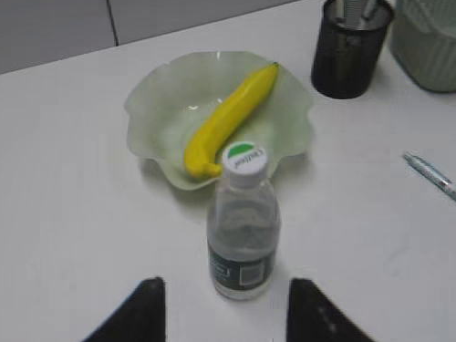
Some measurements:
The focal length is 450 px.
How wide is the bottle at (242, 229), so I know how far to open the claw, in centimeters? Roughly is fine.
6
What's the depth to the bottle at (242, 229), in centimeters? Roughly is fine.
33
